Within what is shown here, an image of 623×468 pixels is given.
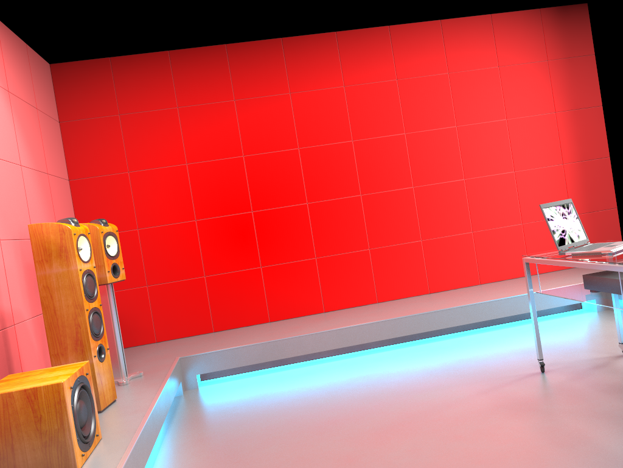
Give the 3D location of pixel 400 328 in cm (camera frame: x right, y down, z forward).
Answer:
(69, 73, 415)

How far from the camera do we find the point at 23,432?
6.81 ft

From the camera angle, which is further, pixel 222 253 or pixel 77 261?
pixel 222 253

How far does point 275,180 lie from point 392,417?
8.46 feet

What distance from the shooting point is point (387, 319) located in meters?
4.14

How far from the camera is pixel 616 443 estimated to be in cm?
217

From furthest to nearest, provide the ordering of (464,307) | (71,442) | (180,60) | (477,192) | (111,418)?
1. (477,192)
2. (180,60)
3. (464,307)
4. (111,418)
5. (71,442)

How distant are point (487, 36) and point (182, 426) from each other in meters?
4.29

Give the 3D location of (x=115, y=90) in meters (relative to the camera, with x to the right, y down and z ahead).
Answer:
(-1.69, -1.24, 4.66)

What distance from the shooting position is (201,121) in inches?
187

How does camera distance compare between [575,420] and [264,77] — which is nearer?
[575,420]

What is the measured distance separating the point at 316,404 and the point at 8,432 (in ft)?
5.45

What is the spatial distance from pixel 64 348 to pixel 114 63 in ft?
9.11

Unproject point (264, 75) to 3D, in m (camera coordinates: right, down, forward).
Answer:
(-0.42, -1.41, 4.82)

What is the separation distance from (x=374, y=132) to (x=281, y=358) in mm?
2214

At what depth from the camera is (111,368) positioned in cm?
303

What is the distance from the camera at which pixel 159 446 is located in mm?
2922

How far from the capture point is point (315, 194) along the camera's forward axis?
4874mm

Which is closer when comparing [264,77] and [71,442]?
[71,442]

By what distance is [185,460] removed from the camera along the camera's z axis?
2679 mm

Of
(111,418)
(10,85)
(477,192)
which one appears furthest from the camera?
(477,192)

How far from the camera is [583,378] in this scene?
9.68ft

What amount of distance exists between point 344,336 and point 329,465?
1.74 metres
